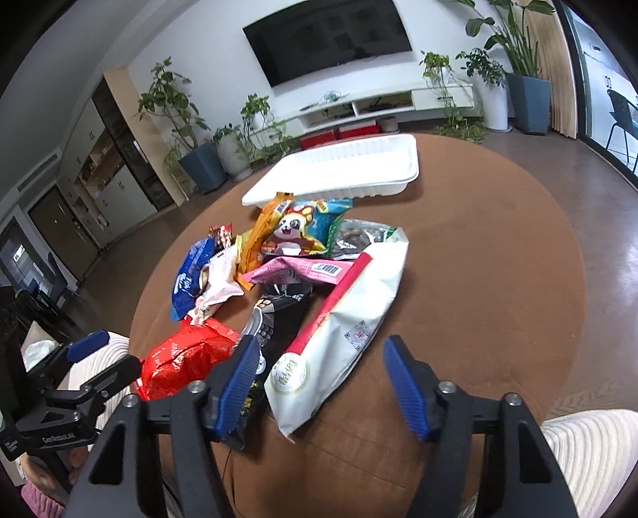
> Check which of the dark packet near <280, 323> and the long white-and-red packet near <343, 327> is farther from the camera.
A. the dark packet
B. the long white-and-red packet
A. the dark packet
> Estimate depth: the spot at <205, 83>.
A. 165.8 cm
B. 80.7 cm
A. 165.8 cm
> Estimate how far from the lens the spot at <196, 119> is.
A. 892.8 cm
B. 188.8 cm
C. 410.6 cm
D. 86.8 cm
B. 188.8 cm
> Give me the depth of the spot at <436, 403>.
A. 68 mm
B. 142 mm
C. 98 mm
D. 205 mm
A. 68 mm
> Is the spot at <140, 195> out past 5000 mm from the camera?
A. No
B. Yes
A. No
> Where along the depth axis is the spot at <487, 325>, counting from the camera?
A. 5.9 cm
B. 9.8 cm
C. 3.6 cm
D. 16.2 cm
D. 16.2 cm
